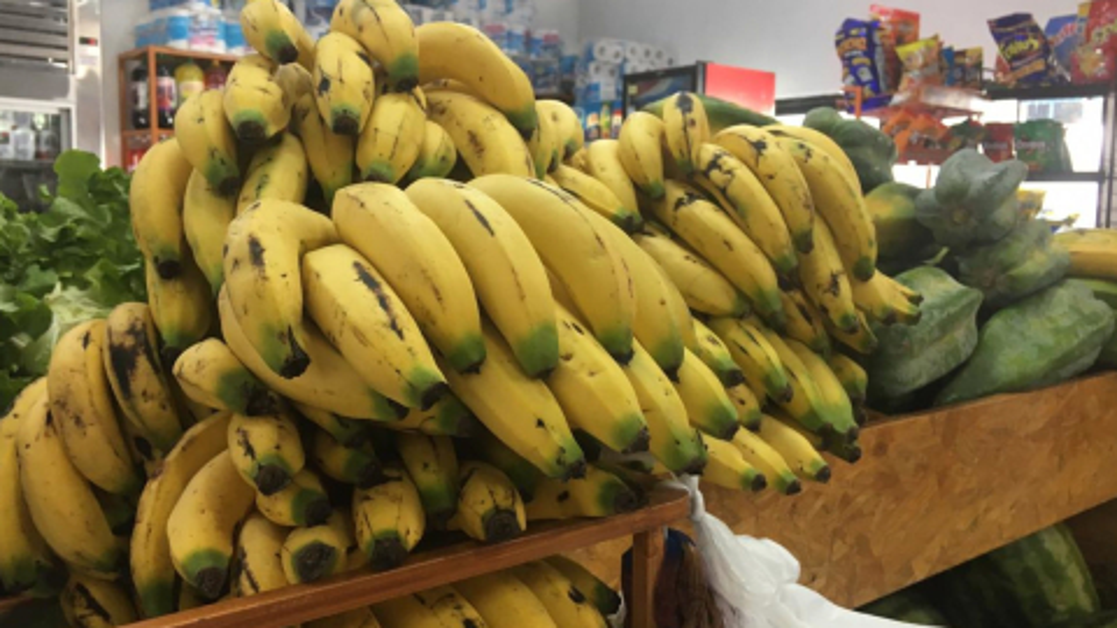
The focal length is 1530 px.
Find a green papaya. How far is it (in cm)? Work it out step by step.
Pixel: (925, 338)
Edge pixels: (873, 405), (959, 284)
Size in the image = √((959 - 873)² + (405 - 284)²) = 148 px
Physical size ≈ 16.0 cm
Distance from the camera = focal length · physical size / size in the image = 1530 · 16.0 / 148 = 165.4 cm
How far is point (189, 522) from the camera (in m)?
1.334
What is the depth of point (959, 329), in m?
1.677
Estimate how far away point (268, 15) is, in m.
1.435
